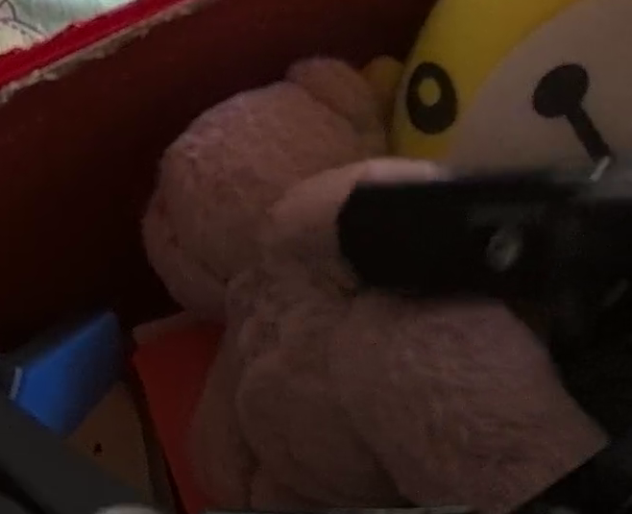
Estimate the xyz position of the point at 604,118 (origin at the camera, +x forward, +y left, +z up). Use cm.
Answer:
(12.5, -5.4, 2.5)

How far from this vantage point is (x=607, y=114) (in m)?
0.125

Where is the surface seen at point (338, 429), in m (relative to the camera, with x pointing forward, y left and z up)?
(0.117, -0.004, -0.029)

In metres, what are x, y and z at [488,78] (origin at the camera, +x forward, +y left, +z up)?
(0.139, -0.035, 0.035)

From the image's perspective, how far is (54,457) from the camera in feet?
0.253

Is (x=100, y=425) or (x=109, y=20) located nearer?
(x=109, y=20)

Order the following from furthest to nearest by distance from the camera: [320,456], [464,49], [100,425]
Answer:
[100,425], [464,49], [320,456]

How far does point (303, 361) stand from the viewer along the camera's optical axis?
12.0cm

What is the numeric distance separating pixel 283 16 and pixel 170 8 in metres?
0.028

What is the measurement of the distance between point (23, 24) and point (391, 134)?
0.864 ft

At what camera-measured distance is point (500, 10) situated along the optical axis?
0.445 feet

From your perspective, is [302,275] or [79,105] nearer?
[302,275]

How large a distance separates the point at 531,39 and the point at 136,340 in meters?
0.138

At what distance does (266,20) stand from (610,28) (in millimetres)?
78

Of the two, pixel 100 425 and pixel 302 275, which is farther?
pixel 100 425

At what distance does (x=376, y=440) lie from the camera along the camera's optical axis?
11.2 cm

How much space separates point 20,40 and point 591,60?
297 mm

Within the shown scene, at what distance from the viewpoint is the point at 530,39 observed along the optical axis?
0.132m

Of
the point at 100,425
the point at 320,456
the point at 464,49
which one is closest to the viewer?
the point at 320,456

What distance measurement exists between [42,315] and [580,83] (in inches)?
6.43

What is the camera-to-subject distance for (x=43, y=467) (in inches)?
2.95

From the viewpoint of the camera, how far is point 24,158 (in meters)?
0.158

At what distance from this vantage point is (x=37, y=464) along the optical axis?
2.96 inches
